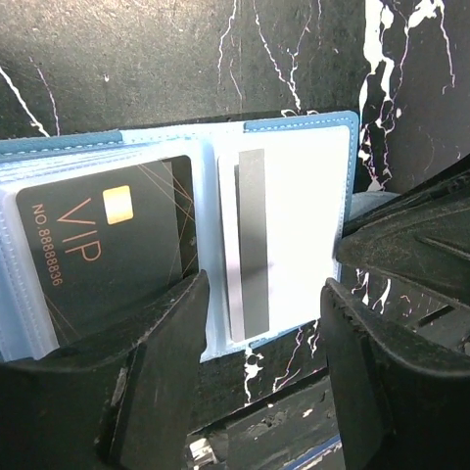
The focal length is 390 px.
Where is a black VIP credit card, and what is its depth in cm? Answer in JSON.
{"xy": [111, 234], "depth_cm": 12.1}
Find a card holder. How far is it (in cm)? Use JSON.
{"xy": [119, 195], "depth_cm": 11.8}
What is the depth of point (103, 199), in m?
0.116
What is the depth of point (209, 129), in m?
0.136
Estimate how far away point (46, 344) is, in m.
0.121
